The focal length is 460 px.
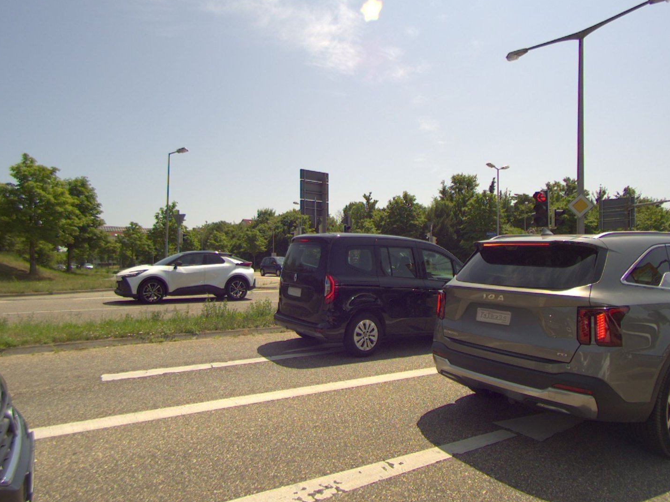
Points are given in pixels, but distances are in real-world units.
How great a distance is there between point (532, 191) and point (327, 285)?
10963 mm

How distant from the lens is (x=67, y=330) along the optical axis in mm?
7133

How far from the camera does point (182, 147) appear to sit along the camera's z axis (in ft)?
84.7

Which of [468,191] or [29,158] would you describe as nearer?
[29,158]

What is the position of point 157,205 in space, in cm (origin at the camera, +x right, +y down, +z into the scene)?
(-1611, -396, 4120)

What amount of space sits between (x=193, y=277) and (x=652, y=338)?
1237 cm

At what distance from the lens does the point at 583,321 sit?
11.1 feet

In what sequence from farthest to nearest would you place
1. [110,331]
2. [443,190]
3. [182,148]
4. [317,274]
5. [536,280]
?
1. [443,190]
2. [182,148]
3. [110,331]
4. [317,274]
5. [536,280]

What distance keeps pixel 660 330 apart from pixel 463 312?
1.41 metres

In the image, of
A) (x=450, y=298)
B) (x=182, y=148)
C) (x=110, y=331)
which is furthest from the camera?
(x=182, y=148)

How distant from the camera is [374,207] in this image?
76261 mm

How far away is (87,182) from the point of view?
37.9 meters

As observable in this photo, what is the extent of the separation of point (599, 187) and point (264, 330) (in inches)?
2825

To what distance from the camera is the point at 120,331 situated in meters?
7.47

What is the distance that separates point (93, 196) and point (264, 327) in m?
35.7

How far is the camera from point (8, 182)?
26.7 meters

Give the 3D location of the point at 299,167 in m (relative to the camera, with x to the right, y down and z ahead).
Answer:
(-2.23, -5.02, 28.74)

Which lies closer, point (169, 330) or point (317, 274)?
point (317, 274)

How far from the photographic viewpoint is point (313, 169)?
29408 millimetres

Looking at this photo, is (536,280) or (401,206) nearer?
(536,280)

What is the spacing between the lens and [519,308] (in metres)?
3.63

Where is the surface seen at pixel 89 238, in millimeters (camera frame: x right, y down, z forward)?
(-19662, -974, 36187)

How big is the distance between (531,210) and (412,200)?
47548 mm
